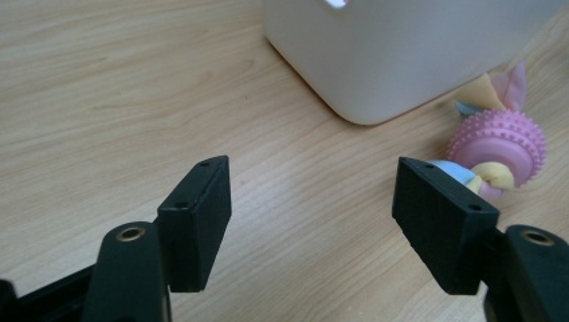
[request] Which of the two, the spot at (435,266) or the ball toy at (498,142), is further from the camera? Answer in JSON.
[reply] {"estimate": "ball toy at (498,142)"}
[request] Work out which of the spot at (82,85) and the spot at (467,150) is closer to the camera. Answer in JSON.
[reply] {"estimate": "spot at (467,150)"}
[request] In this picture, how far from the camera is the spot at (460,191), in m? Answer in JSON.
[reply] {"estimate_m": 0.077}
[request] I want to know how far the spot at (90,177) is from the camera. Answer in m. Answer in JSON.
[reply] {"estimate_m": 0.195}
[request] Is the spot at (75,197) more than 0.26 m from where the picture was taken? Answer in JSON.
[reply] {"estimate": false}
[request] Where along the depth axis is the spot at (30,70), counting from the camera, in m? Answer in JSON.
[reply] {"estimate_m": 0.241}
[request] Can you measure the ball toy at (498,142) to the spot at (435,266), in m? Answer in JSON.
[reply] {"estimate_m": 0.148}
